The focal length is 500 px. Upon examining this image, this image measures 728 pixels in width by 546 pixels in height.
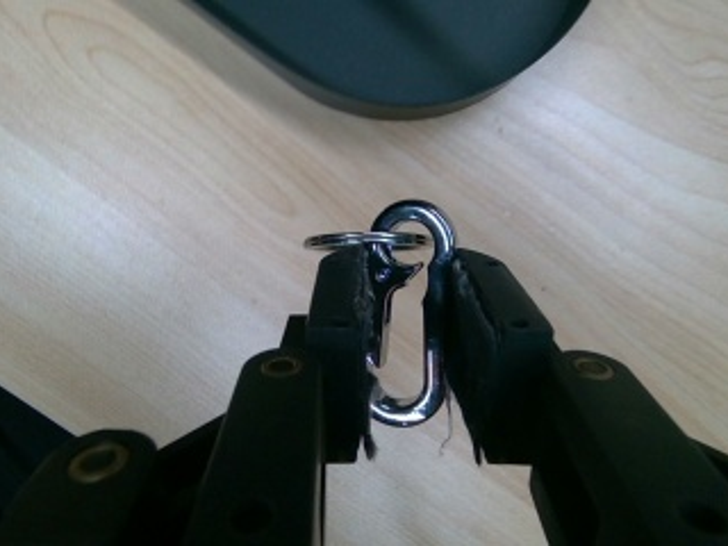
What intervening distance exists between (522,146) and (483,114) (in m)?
0.021

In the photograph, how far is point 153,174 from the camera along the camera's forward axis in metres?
0.203

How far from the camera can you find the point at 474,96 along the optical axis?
18.4cm

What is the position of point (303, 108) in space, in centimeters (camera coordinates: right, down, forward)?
(-2.4, -6.7, 20.1)

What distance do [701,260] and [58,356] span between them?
28.0 centimetres

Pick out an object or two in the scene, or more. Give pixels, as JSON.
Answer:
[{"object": "silver carabiner", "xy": [406, 410]}, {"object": "thin key ring", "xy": [346, 240]}]

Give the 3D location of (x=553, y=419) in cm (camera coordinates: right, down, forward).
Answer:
(2.7, 2.0, 6.9)

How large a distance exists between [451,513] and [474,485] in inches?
0.64

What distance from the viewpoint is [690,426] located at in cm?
22.1

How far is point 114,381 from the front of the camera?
0.211m

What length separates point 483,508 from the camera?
8.74 inches

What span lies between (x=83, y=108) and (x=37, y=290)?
0.078 metres

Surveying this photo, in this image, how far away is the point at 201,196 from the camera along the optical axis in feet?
0.670

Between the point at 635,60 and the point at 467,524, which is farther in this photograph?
the point at 467,524

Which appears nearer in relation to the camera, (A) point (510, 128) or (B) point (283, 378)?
(B) point (283, 378)

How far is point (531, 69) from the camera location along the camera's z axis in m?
0.202

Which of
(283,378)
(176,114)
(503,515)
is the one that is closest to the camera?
(283,378)

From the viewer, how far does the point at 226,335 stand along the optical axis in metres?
0.211
